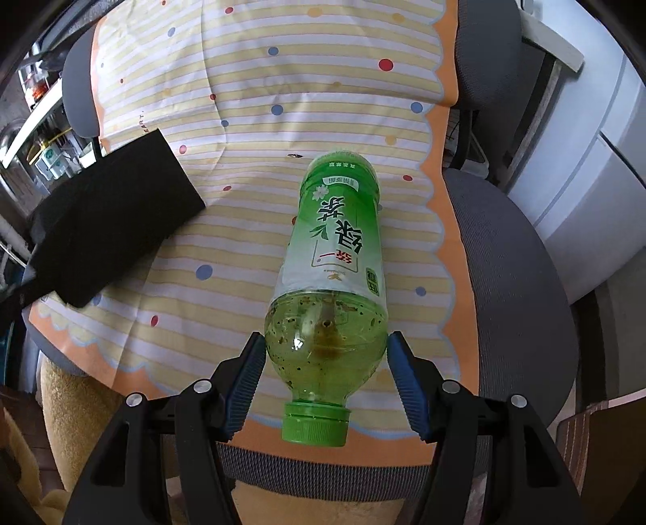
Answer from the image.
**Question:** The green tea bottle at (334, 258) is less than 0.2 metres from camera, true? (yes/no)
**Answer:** Yes

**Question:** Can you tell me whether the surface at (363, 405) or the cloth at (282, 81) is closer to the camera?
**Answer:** The surface at (363, 405)

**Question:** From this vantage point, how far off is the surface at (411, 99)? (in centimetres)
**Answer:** 22.5 centimetres

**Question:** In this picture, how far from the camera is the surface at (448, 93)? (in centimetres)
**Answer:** 19.9 centimetres

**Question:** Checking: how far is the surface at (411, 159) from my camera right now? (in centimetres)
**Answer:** 28.0 centimetres

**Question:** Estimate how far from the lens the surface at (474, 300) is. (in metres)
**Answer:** 0.185 metres

